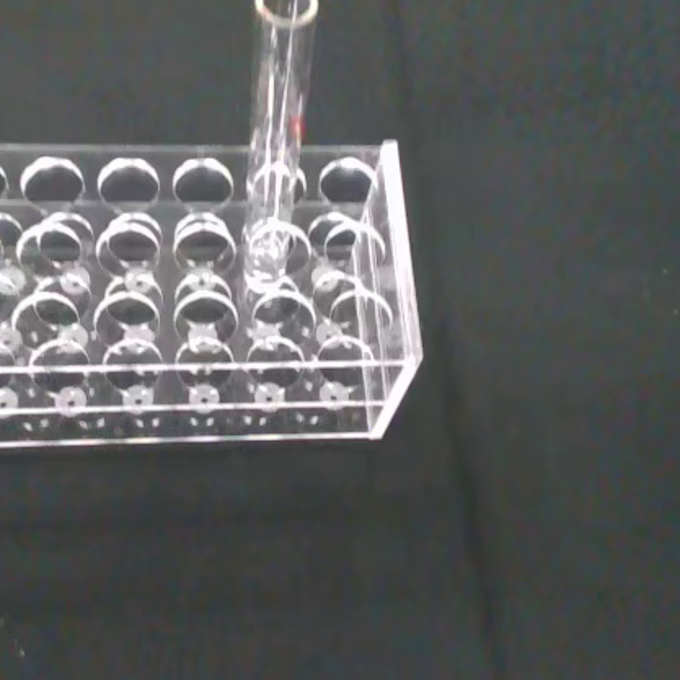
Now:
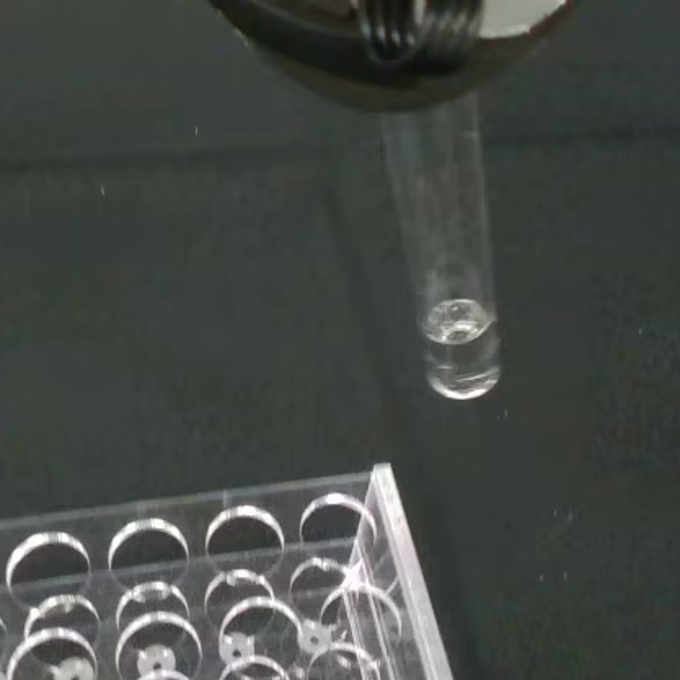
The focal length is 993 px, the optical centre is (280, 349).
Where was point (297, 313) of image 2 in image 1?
[340, 14]
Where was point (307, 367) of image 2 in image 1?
[343, 62]
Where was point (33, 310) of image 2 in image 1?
out of view
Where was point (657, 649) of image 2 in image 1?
[592, 307]
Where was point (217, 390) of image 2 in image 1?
hidden
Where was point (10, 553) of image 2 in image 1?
[99, 169]
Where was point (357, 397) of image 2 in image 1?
[383, 91]
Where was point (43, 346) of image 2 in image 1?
[119, 23]
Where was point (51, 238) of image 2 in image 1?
out of view
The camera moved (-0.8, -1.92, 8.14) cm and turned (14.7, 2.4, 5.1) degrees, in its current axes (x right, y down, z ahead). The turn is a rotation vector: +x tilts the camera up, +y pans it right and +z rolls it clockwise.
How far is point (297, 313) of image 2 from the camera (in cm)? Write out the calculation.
Match in image 1: (340, 14)
Lens distortion: small
With the camera's turn undone = (340, 14) rotated by (-14.7, -2.4, -5.1) degrees = (279, 279)
Disparity in y = 279 - 313 = -34 px
Pixels from centre = 279 - 349 = -70 px
Depth = (focal length × move down - pixels from centre × move ahead) / disparity = (993 × (-1.92) - (-70) × 8.14) / (-34) = (-1906.56 - (-569.8)) / (-34) = -1336.76 / (-34) = 39.3 cm
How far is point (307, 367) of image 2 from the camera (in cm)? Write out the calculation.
Match in image 1: (343, 62)
Lens distortion: small
With the camera's turn undone = (343, 62) rotated by (-14.7, -2.4, -5.1) degrees = (286, 322)
Disparity in y = 322 - 367 = -45 px
Pixels from centre = 322 - 349 = -27 px
Depth = (focal length × move down - pixels from centre × move ahead) / disparity = (993 × (-1.92) - (-27) × 8.14) / (-45) = (-1906.56 - (-219.78)) / (-45) = -1686.78 / (-45) = 37.5 cm
